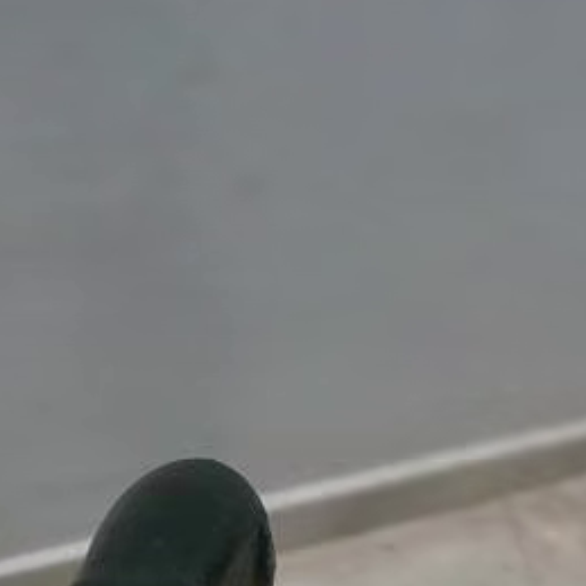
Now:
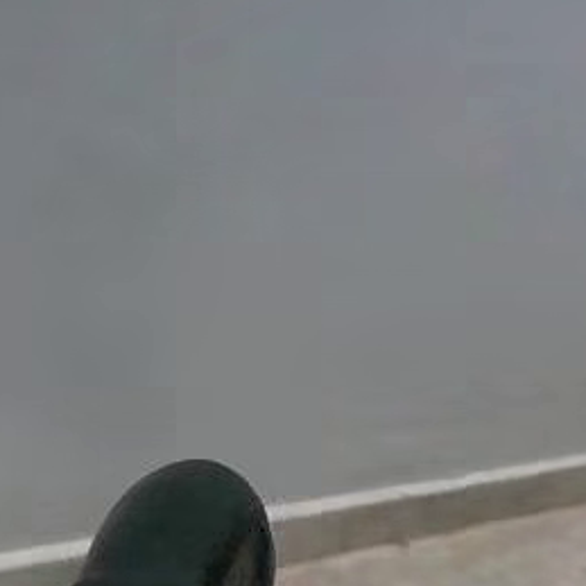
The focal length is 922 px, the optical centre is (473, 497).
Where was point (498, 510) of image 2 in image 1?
out of view
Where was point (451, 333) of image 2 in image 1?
out of view
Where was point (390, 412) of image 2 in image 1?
out of view
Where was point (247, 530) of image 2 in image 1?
on the gripper
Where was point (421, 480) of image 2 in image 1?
out of view
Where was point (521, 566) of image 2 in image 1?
out of view
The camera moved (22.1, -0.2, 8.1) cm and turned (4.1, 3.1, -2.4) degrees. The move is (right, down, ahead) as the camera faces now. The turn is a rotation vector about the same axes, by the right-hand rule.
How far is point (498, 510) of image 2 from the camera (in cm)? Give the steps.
In image 1: out of view, so can't triangulate
Depth ≈ 118.6 cm
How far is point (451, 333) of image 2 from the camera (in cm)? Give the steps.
In image 1: out of view, so can't triangulate
Depth ≈ 94.0 cm
